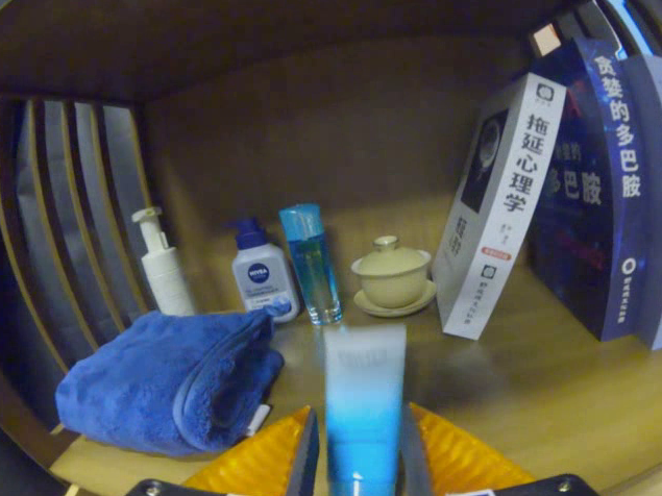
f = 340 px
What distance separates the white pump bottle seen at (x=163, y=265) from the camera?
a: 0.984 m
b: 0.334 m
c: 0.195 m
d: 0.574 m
b: 0.334 m

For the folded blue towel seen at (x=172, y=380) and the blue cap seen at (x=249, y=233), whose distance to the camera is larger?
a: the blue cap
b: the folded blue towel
a: the blue cap

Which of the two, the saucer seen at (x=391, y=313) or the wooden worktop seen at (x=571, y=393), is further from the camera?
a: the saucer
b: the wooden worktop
a: the saucer

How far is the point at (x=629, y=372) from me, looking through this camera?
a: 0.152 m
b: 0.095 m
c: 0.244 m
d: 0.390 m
a: 0.152 m

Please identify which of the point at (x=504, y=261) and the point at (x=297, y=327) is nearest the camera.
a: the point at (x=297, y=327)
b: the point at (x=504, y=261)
b: the point at (x=504, y=261)

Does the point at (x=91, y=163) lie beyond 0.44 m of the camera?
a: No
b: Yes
a: No

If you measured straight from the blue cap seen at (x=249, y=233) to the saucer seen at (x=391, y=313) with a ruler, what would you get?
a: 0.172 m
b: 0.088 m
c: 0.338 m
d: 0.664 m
a: 0.172 m

